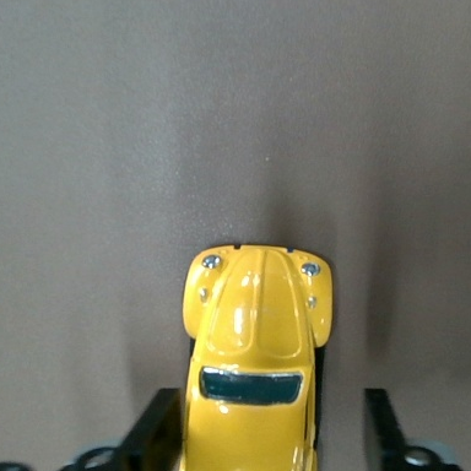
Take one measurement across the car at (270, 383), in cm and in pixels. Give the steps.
True size: about 3.9 cm
Edges: (188, 380), (319, 385)
Apparent size = sqrt((319 - 188)^2 + (385 - 380)^2) = 131 px
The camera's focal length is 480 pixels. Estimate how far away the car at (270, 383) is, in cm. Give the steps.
Depth = focal length * true size / apparent size = 480 * 3.9 / 131 = 14.3 cm
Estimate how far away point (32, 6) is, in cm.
15.6
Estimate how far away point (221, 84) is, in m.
0.16
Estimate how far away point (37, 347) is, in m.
0.17
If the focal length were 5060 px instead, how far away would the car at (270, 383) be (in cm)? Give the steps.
Depth = focal length * true size / apparent size = 5060 * 3.9 / 131 = 150.6 cm
